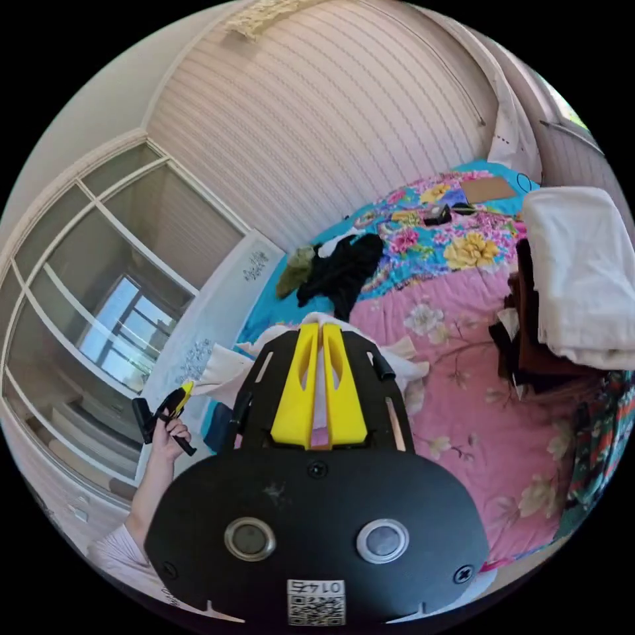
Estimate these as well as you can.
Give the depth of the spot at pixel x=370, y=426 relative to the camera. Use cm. 6.1
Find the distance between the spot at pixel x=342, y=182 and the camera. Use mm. 1292
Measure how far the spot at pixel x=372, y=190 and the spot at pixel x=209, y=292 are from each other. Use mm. 1582
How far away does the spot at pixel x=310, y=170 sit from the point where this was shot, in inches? 49.2
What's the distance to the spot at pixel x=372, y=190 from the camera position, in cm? 128.6
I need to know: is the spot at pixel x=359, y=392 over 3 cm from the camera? Yes.
